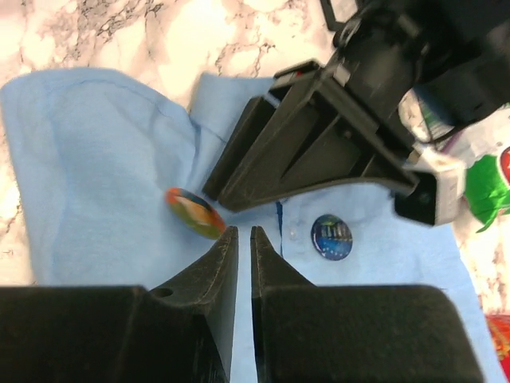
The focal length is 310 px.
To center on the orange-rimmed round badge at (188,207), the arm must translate left.
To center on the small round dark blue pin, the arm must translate right.
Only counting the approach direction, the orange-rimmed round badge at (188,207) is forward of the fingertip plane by 0.053 m.
